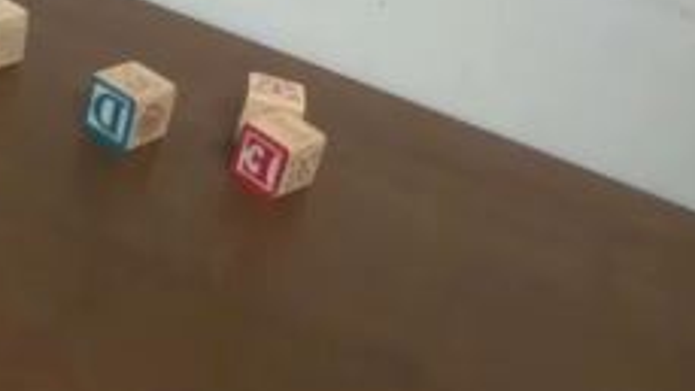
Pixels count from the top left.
Give your best guess for how wide the block at (132, 95) is. Give it in inches. Format: JSON
=> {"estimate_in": 1.6}
What's the depth of the yellow-faced cube at (274, 95) in this frame (inches)? Format: JSON
=> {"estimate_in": 20.1}
